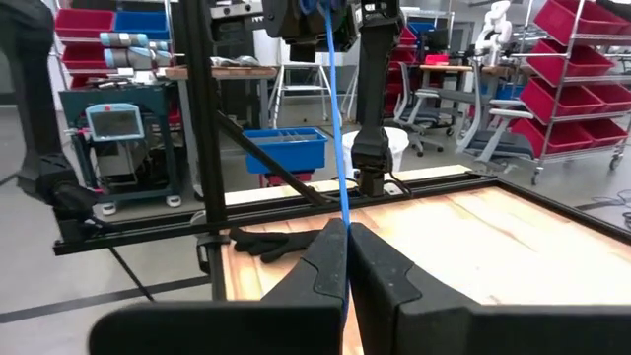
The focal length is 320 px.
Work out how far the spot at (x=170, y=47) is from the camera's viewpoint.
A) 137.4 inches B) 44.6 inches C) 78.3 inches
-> A)
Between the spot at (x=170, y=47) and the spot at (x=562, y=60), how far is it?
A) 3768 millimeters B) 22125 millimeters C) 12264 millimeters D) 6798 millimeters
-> A)
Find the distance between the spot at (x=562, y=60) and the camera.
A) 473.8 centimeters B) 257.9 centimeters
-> B)
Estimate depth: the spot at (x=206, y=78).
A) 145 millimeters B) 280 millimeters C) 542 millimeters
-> C)
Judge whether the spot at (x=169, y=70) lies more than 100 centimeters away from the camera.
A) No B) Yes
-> B)
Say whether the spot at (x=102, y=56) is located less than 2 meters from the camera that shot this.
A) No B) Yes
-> A)
